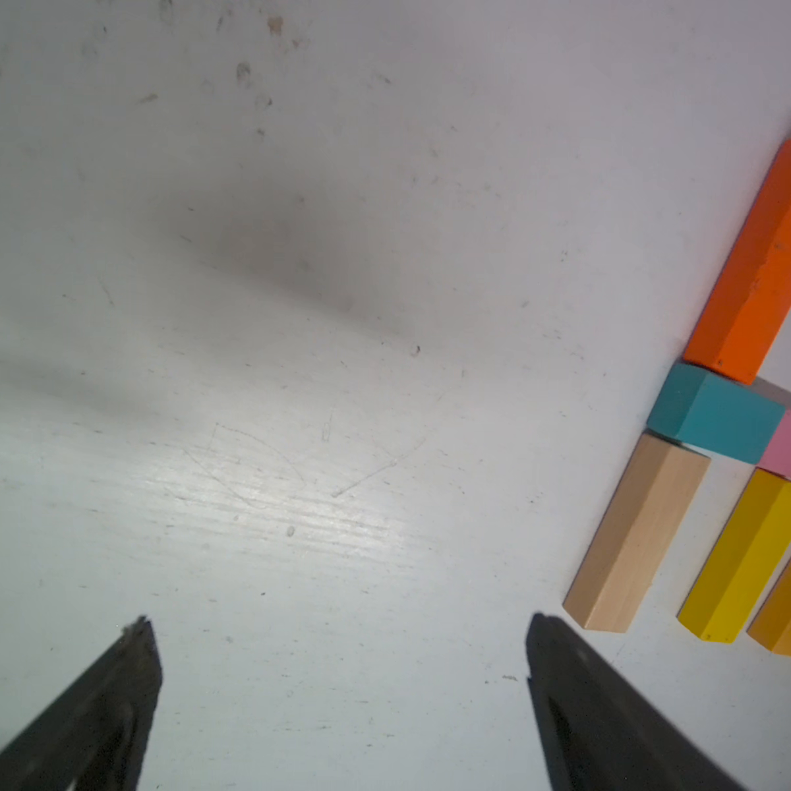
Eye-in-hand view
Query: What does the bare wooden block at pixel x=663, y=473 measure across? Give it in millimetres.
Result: Around 32 millimetres, I'd say.
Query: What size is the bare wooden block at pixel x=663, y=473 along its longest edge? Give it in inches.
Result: It's about 3.5 inches long.
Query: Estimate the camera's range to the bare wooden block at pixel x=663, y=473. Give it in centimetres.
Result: I'd say 19.0 centimetres.
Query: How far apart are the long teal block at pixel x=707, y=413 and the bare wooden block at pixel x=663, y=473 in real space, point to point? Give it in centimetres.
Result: I'd say 2.9 centimetres.
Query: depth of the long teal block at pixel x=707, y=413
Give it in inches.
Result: Roughly 7.3 inches.
